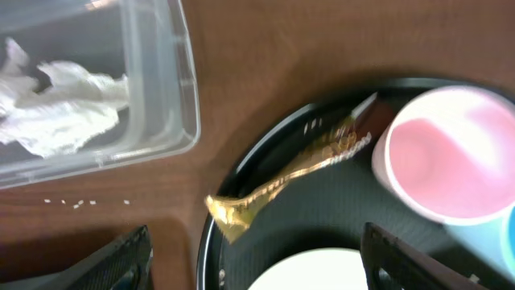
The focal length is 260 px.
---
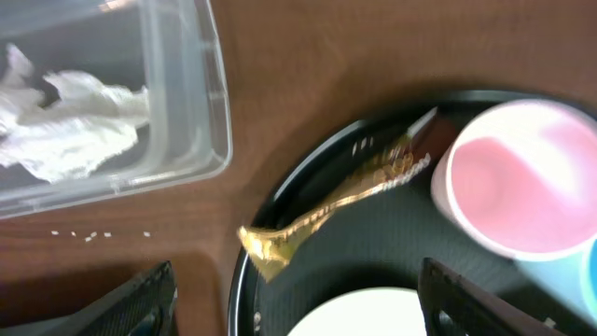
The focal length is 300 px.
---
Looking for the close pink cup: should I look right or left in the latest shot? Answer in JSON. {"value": "right"}
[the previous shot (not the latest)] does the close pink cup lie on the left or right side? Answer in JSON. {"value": "right"}
